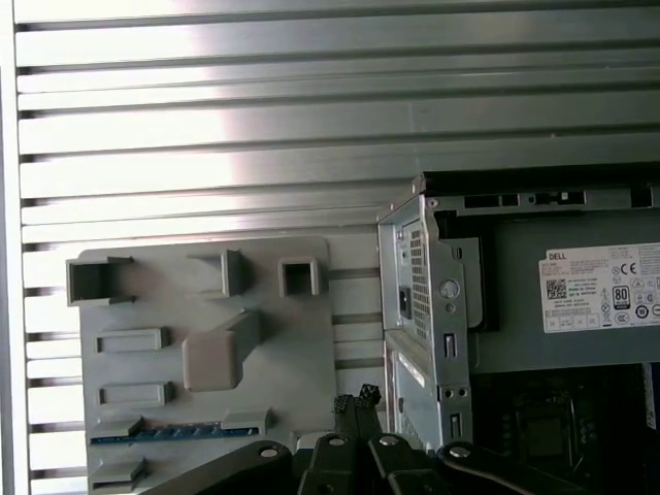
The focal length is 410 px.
Operator: the depth at the surface at (24, 77)?
(A) 6.9 inches (B) 20.9 inches (C) 10.0 inches (D) 14.4 inches
Robot: D
Operator: Could you work out the distance between the surface at (26, 422) and the surface at (26, 53)?
(A) 4.8 inches (B) 21.5 inches (C) 7.9 inches (D) 13.0 inches
Robot: D
Operator: At what distance from the camera does the surface at (30, 341) appear?
(A) 9.4 inches (B) 14.1 inches
Robot: B
Operator: Which one is less deep in the scene, the surface at (26, 53) or the surface at (571, 294)?
(A) the surface at (26, 53) (B) the surface at (571, 294)
Robot: B
Operator: Say which is more distant from the camera: the surface at (625, 355) or the surface at (380, 468).
(A) the surface at (380, 468) (B) the surface at (625, 355)
Robot: B
Operator: Could you estimate how far the surface at (26, 422) is from the camera?
(A) 14.0 inches (B) 7.0 inches
Robot: A
Operator: What distance separates the surface at (30, 341) from the surface at (24, 77)?
(A) 29.6 inches (B) 52.7 inches (C) 9.4 inches (D) 16.7 inches
Robot: C
Operator: So how far is the surface at (571, 294) from the surface at (625, 355)?
(A) 3.2 inches (B) 0.9 inches (C) 1.7 inches (D) 0.4 inches
Robot: C
